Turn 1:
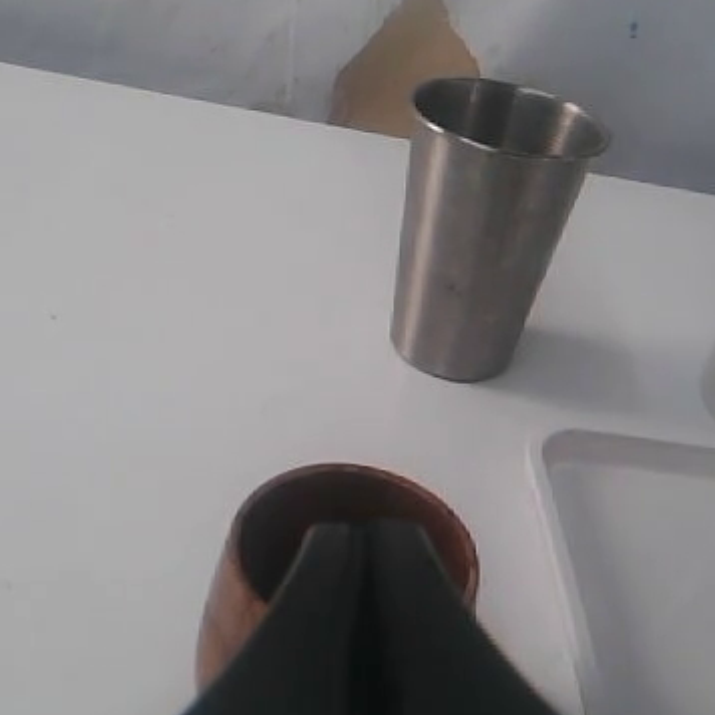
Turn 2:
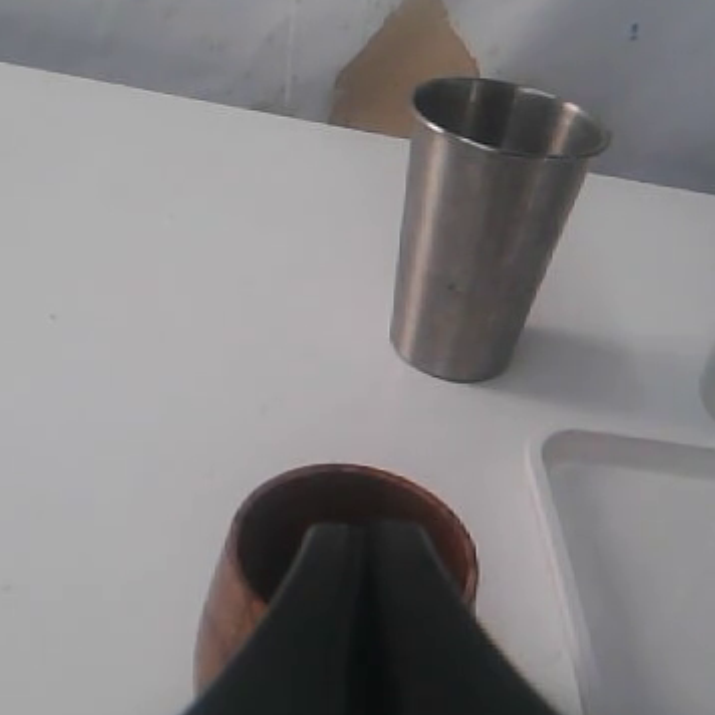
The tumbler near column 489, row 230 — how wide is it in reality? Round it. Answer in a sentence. The tumbler near column 489, row 230 is roughly 7cm across.
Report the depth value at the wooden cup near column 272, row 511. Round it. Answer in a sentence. The wooden cup near column 272, row 511 is at a depth of 28cm.
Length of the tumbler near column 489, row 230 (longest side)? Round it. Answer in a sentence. The span of the tumbler near column 489, row 230 along its longest direction is 14cm.
